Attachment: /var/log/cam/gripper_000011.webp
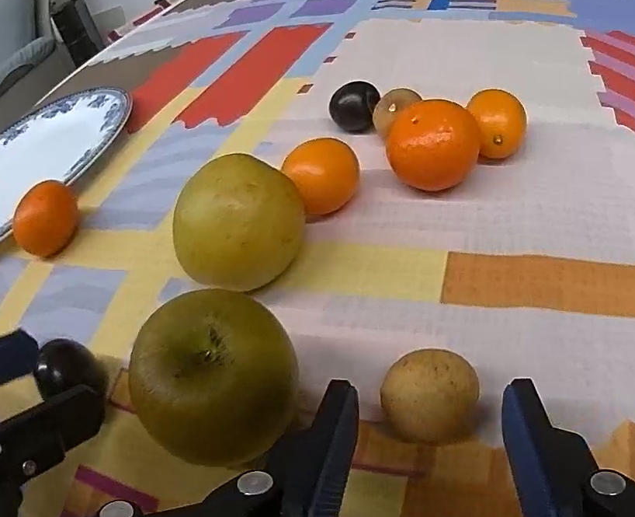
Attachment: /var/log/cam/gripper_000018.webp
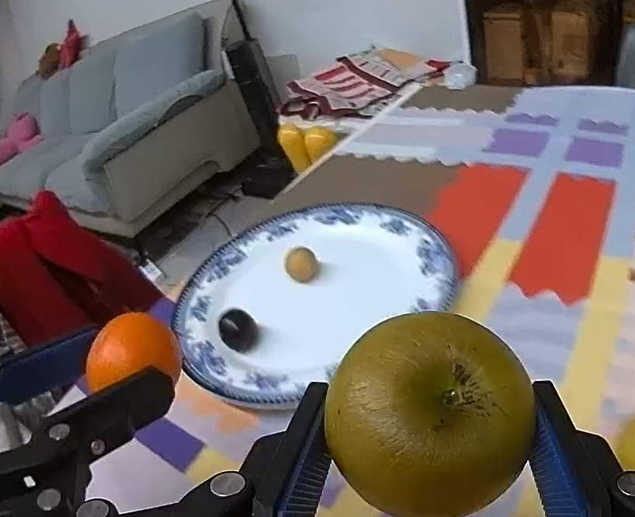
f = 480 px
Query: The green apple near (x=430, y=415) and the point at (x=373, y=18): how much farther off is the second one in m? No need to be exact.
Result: About 1.56 m
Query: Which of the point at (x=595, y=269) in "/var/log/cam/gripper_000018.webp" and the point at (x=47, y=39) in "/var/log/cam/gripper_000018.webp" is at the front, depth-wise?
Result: The point at (x=595, y=269) in "/var/log/cam/gripper_000018.webp"
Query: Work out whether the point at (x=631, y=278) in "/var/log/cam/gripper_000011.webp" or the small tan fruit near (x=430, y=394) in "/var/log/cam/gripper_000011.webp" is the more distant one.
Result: The point at (x=631, y=278) in "/var/log/cam/gripper_000011.webp"
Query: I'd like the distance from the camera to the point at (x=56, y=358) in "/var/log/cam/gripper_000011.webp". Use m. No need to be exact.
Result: About 0.15 m
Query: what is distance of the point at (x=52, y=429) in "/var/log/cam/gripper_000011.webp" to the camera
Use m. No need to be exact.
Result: About 0.13 m
